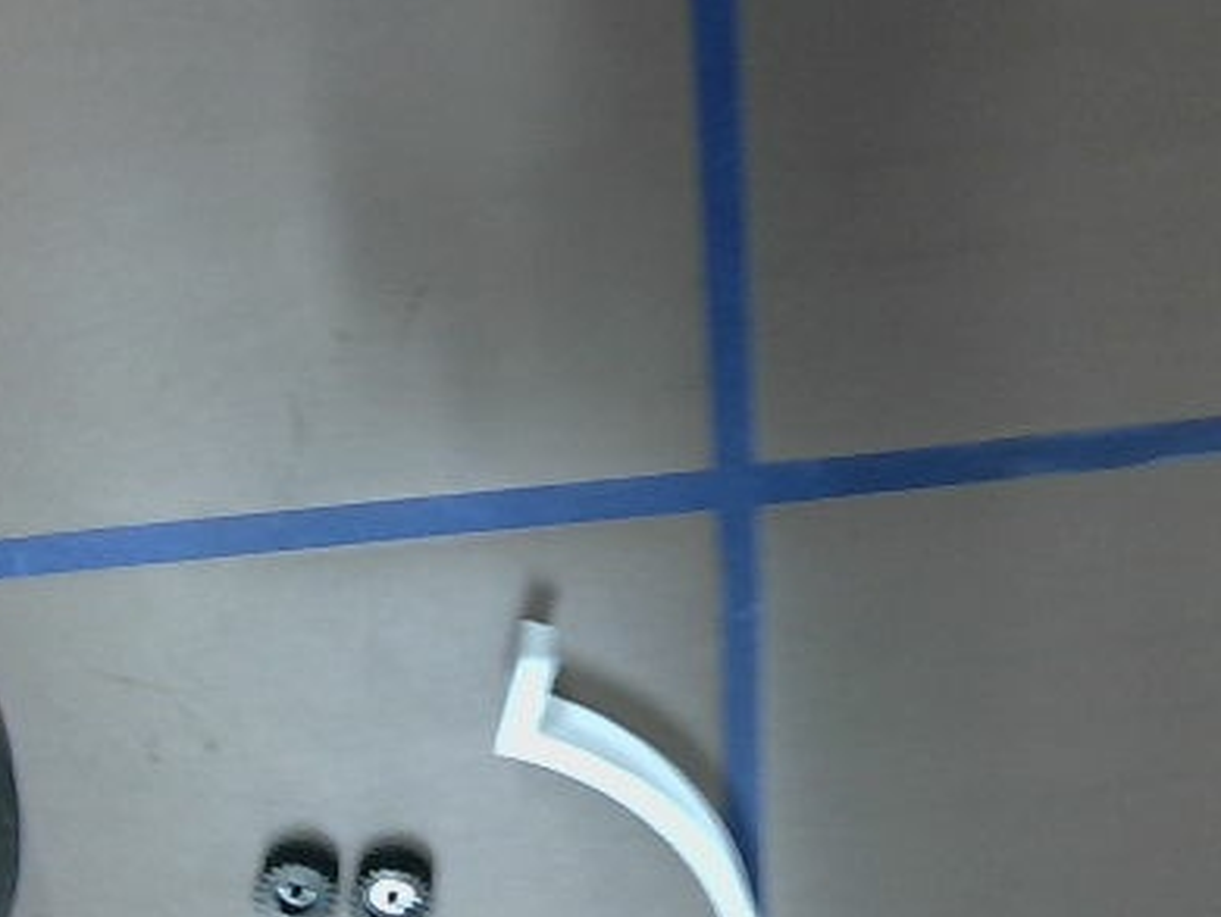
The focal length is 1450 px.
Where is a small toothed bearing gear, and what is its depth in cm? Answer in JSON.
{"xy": [295, 893], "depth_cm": 37.2}
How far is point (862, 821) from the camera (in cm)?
37.1
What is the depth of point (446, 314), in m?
0.327
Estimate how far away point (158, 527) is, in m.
0.343
